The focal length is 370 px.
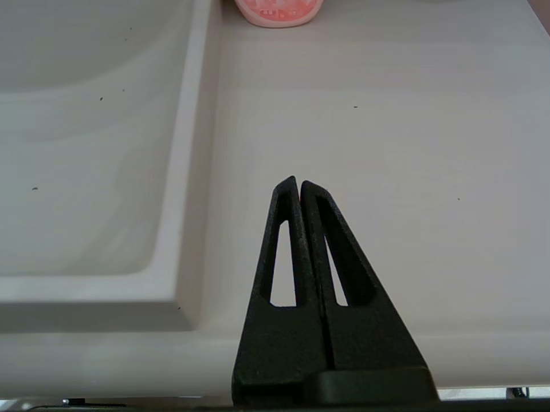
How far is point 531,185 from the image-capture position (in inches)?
11.97

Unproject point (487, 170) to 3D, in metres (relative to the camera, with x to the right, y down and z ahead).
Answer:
(0.182, -0.030, 0.312)

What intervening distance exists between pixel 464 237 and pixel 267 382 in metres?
0.261

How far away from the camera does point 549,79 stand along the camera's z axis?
0.365m

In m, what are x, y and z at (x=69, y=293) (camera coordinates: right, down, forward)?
(-0.120, 0.051, 0.213)

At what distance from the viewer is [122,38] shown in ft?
1.290

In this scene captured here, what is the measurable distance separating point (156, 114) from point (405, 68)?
0.256 m

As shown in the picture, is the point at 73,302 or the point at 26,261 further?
the point at 26,261

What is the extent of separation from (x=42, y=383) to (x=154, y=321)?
3.44 inches

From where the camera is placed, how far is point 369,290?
0.281 feet

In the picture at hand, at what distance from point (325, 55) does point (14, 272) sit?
36.0cm

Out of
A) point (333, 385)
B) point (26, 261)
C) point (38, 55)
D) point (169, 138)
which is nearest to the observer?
point (333, 385)

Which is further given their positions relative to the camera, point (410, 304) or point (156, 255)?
point (410, 304)

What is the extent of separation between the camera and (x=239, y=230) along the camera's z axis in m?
0.289

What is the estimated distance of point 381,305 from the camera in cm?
8.0

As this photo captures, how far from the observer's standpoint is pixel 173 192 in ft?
0.815

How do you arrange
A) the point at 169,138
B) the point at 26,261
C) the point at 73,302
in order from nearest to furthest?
the point at 73,302, the point at 169,138, the point at 26,261

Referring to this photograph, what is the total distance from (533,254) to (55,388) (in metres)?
0.351

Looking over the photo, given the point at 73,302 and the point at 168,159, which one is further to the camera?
the point at 168,159

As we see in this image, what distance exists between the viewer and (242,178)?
31.3 cm

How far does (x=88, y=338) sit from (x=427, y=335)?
231 mm

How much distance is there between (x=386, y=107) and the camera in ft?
1.146

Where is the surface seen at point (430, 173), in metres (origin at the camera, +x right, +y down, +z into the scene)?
(0.132, -0.028, 0.311)
